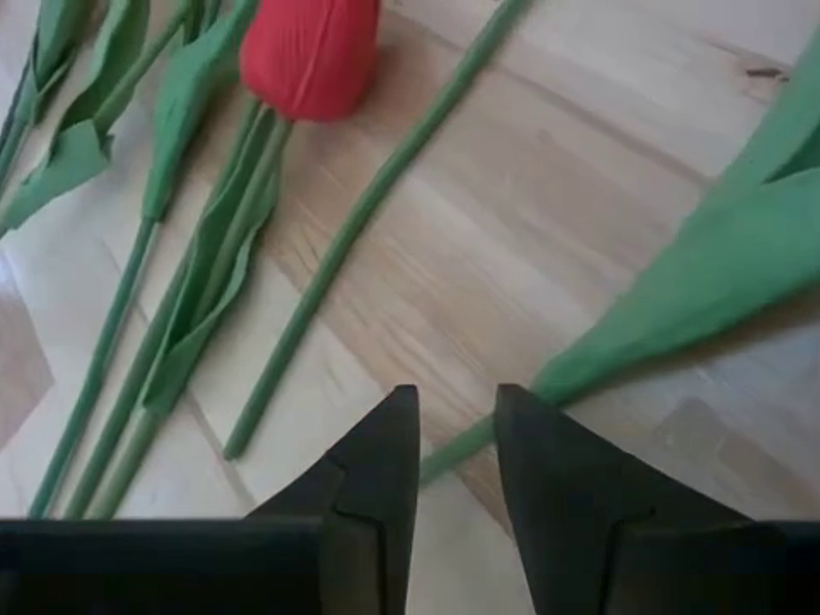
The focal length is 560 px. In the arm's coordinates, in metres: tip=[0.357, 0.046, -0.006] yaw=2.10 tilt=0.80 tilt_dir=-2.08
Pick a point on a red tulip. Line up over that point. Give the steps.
Red tulip: pixel (310, 41)
Spot straight below the gripper: (477, 410)
Offset right in the picture: about -0.030 m
Offset up in the picture: about 0.088 m
Picture right, in the arm's axes = (cos(yaw), sin(yaw)) = (cos(2.10), sin(2.10)) = (-0.505, 0.863)
Picture up, in the arm's axes = (-sin(yaw), cos(yaw)) = (-0.863, -0.505)
Move = offset right * picture right + offset up * picture up = -0.030 * (-0.505, 0.863) + 0.088 * (-0.863, -0.505) = (-0.061, -0.070) m
Target = tip + move = (0.357, 0.046) + (-0.061, -0.070) = (0.296, -0.024) m
Distance to move = sqrt((-0.061)^2 + (-0.070)^2) = 0.093 m
Lined up before the move (within 0.02 m)? 0.093 >= 0.02, so no
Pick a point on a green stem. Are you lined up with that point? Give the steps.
Green stem: pixel (458, 87)
Spot straight below the gripper: (477, 410)
Offset right in the picture: about -0.002 m
Offset up in the picture: about 0.082 m
Picture right, in the arm's axes = (cos(yaw), sin(yaw)) = (cos(2.10), sin(2.10)) = (-0.505, 0.863)
Picture up, in the arm's axes = (-sin(yaw), cos(yaw)) = (-0.863, -0.505)
Move = offset right * picture right + offset up * picture up = -0.002 * (-0.505, 0.863) + 0.082 * (-0.863, -0.505) = (-0.070, -0.043) m
Target = tip + move = (0.357, 0.046) + (-0.070, -0.043) = (0.287, 0.003) m
Distance to move = sqrt((-0.070)^2 + (-0.043)^2) = 0.082 m
Lined up (within 0.02 m)? 0.082 >= 0.02, so no
